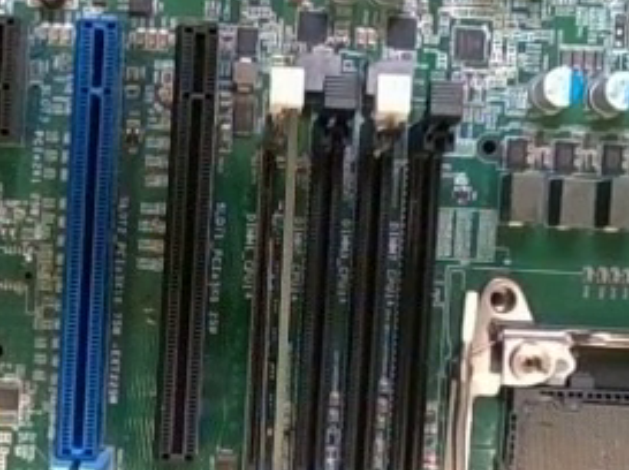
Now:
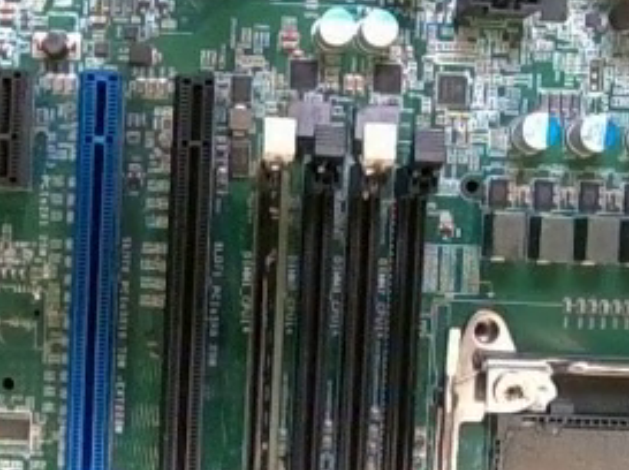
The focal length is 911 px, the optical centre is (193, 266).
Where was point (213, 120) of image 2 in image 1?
[216, 73]
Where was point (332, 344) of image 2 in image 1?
[340, 312]
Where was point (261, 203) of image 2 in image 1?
[266, 162]
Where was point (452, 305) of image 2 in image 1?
[467, 272]
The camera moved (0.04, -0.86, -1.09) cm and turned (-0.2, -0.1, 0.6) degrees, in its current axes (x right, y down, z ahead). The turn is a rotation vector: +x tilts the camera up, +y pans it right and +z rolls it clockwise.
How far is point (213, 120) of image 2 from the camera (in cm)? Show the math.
Same point in image 1: (216, 73)
Lens distortion: small
Corrected for the turn = (216, 73) rotated by (0.2, 0.1, -0.6) degrees = (216, 69)
Shift in y = 69 - 120 = -51 px
Pixels from centre = 69 - 266 = -197 px
Depth = (focal length * move down - pixels from centre * move ahead) / shift = (911 * (-0.86) - (-197) * (-1.09)) / (-51) = (-783.46 - 214.73) / (-51) = -998.19 / (-51) = 19.6 cm
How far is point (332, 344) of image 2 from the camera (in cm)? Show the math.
Same point in image 1: (340, 312)
Lens distortion: small
Corrected for the turn = (340, 312) rotated by (0.2, 0.1, -0.6) degrees = (342, 307)
Shift in y = 307 - 344 = -37 px
Pixels from centre = 307 - 266 = 41 px
Depth = (focal length * move down - pixels from centre * move ahead) / shift = (911 * (-0.86) - 41 * (-1.09)) / (-37) = (-783.46 - (-44.69)) / (-37) = -738.77 / (-37) = 20.0 cm
